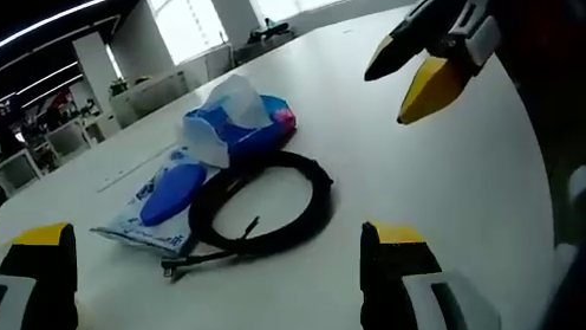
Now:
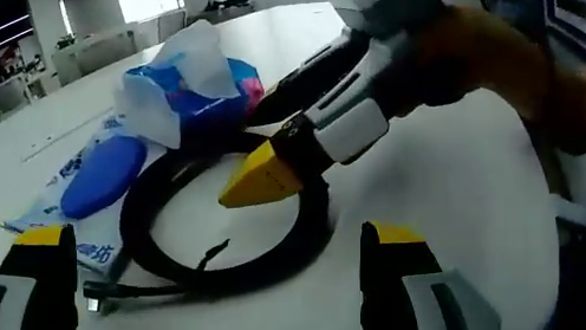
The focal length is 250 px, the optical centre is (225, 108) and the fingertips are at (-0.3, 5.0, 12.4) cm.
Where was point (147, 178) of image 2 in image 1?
[208, 188]
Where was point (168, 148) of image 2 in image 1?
[220, 168]
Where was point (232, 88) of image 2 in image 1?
[266, 119]
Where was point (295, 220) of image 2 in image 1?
[310, 199]
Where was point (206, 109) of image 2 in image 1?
[247, 137]
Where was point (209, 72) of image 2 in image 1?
[247, 109]
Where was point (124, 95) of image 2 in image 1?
[185, 132]
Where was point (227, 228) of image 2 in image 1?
[265, 214]
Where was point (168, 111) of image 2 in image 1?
[218, 141]
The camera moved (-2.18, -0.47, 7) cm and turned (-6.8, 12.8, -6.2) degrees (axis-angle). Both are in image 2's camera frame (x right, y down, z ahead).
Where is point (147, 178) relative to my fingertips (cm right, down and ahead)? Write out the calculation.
Same point in image 1: (208, 188)
Lens distortion: small
With the camera's turn undone = (208, 188) rotated by (6.8, -12.8, 6.2) degrees = (144, 154)
Shift in y = 154 - 178 = -24 px
Pixels from centre = 154 - 108 = 46 px
Depth = (focal length * move down - pixels from centre * move ahead) / shift = (250 * (-0.47) - 46 * 7) / (-24) = (-117.5 - 322) / (-24) = -439.5 / (-24) = 18.3 cm
Right of the camera ≈ -6.1 cm
Down from the camera ≈ 5.4 cm
Offset = (right, down, depth) - fingertips = (-6.1, 5.4, 18.3) - (-0.3, 5.0, 12.4) = (-5.8, 0.4, 5.9) cm
Between the fingers? no
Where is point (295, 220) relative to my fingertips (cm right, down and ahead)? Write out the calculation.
Same point in image 1: (310, 199)
Lens distortion: large, but it mostly cancels out here
With the camera's turn undone = (310, 199) rotated by (6.8, -12.8, 6.2) degrees = (242, 168)
Shift in x = 242 - 295 = -53 px
Pixels from centre = 242 - 225 = 17 px
Depth = (focal length * move right - pixels from centre * move ahead) / shift = (250 * (-2.18) - 17 * 7) / (-53) = (-545 - 119) / (-53) = -664 / (-53) = 12.5 cm
Right of the camera ≈ 3.9 cm
Down from the camera ≈ 6.2 cm
Offset = (right, down, depth) - fingertips = (3.9, 6.2, 12.5) - (-0.3, 5.0, 12.4) = (4.2, 1.2, 0.1) cm
Between the fingers? maybe
